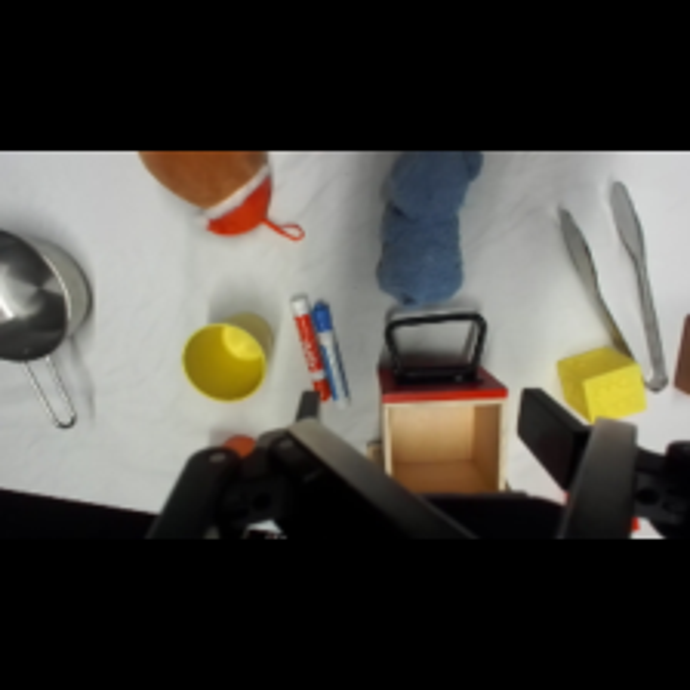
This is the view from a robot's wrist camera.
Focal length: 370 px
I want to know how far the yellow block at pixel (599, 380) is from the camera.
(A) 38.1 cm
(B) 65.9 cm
(A) 38.1 cm
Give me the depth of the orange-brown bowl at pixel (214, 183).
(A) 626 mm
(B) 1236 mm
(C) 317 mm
(C) 317 mm
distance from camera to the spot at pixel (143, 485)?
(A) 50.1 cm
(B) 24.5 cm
(A) 50.1 cm
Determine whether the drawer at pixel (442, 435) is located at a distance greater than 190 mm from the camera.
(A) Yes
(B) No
(A) Yes
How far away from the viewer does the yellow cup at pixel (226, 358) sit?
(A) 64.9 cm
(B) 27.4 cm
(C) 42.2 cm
(C) 42.2 cm
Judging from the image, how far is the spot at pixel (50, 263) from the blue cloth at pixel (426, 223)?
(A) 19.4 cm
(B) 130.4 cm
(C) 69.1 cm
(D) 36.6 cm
(D) 36.6 cm
